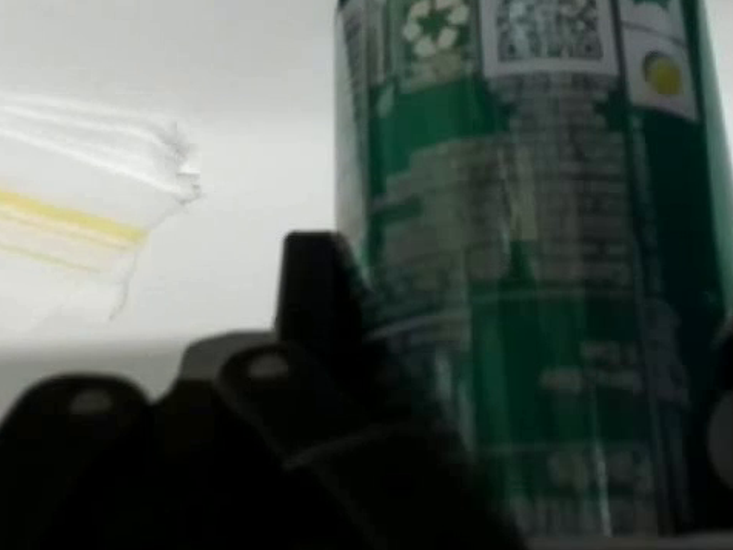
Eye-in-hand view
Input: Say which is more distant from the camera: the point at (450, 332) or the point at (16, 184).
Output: the point at (16, 184)
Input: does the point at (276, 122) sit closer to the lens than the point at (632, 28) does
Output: no
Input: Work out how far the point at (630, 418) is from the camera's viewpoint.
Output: roughly 13.0 cm
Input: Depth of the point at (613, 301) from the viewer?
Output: roughly 13.4 cm
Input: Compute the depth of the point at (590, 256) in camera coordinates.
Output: roughly 13.5 cm
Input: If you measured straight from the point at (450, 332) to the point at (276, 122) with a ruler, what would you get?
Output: roughly 20.0 cm
